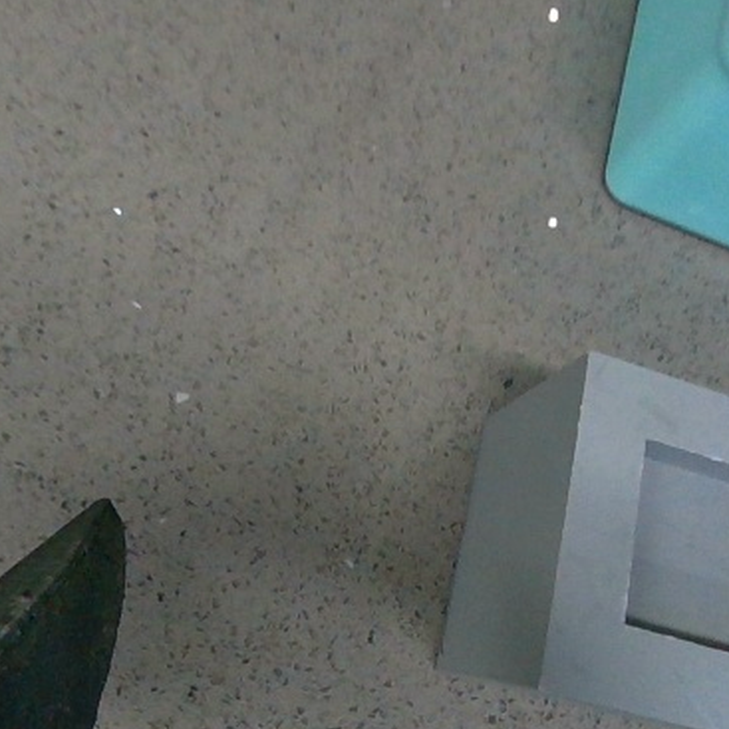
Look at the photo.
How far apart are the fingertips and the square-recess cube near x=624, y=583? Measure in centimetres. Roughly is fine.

Approximately 11 cm.

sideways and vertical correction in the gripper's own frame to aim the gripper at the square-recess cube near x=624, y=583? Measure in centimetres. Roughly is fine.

Right by 5 cm, down by 8 cm.

